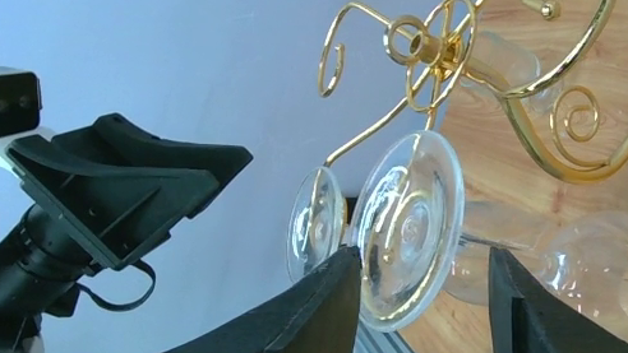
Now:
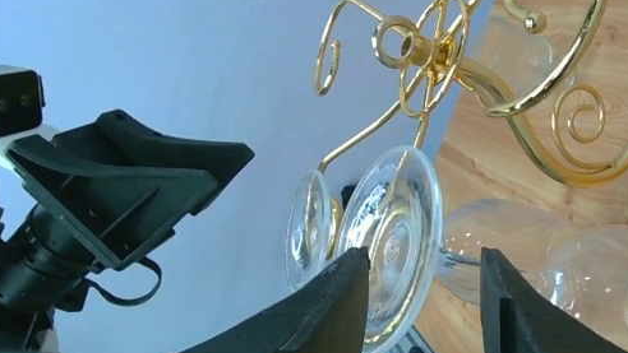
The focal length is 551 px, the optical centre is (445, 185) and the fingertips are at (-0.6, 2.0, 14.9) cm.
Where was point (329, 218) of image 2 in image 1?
[338, 211]
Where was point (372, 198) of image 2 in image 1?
[390, 181]
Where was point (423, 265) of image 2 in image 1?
[444, 244]
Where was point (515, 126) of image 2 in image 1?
[515, 123]
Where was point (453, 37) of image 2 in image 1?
[460, 36]
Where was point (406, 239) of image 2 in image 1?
[425, 219]
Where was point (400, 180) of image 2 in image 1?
[418, 160]
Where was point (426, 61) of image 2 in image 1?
[434, 59]
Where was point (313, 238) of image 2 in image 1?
[318, 233]
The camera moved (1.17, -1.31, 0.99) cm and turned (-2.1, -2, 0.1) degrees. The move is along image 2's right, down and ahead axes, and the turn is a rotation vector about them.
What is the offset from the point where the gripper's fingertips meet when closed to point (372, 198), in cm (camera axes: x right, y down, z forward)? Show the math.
Same point in image 1: (390, 181)
Lens distortion: small
With the camera's turn undone = (390, 181) rotated by (2.1, 2, -0.1) degrees = (409, 161)
Shift in x = 409 - 372 = 37 px
Pixels from centre = 409 - 445 = -36 px
Depth = (focal length × move right - pixels from centre × move ahead) / shift = (551 × 1.17 - (-36) × 0.99) / 37 = (644.67 - (-35.64)) / 37 = 680.31 / 37 = 18.4 cm
Right of the camera = (x - centre x) × depth / focal length = (372 - 445) × 18.4 / 551 = -2.4 cm
Down from the camera = (y - centre y) × depth / focal length = (198 - 185) × 18.4 / 551 = 0.4 cm
From the fingertips = (right, down, depth) - fingertips = (-2.4, 0.4, 18.4) - (-0.6, 2.0, 14.9) = (-1.8, -1.6, 3.5) cm
Between the fingers? no
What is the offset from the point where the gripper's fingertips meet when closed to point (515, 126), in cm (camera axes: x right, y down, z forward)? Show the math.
Same point in image 1: (515, 123)
Lens distortion: small
With the camera's turn undone = (515, 123) rotated by (2.1, 2, -0.1) degrees = (535, 102)
Shift in y = 102 - 126 = -24 px
Pixels from centre = 102 - 185 = -83 px
Depth = (focal length × move down - pixels from centre × move ahead) / shift = (551 × (-1.31) - (-83) × 0.99) / (-24) = (-721.81 - (-82.17)) / (-24) = -639.64 / (-24) = 26.7 cm
Right of the camera = (x - centre x) × depth / focal length = (515 - 445) × 26.7 / 551 = 3.4 cm
Down from the camera = (y - centre y) × depth / focal length = (126 - 185) × 26.7 / 551 = -2.9 cm
From the fingertips = (right, down, depth) - fingertips = (3.4, -2.9, 26.7) - (-0.6, 2.0, 14.9) = (4.0, -4.9, 11.8) cm
Between the fingers? no
